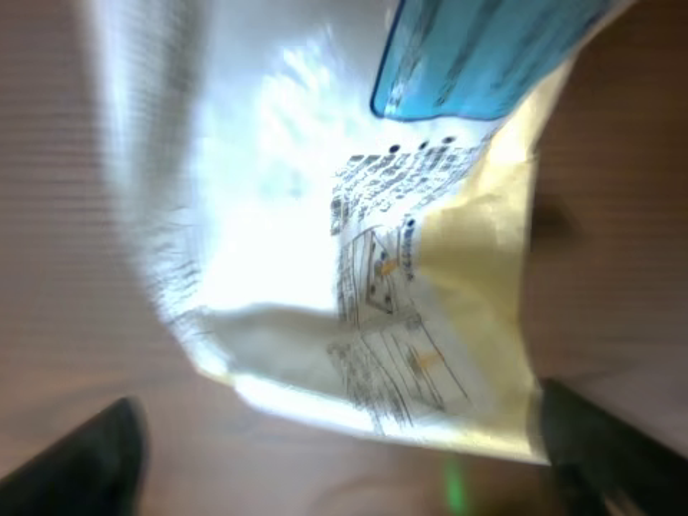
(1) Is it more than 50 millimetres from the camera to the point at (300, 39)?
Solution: yes
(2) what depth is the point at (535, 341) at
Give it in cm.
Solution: 20.4 centimetres
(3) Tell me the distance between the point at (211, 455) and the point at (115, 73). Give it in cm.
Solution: 20.3 centimetres
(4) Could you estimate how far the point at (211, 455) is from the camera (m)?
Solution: 0.249 metres
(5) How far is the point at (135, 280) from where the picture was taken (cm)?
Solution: 16.7 centimetres
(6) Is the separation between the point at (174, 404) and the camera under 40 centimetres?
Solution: yes
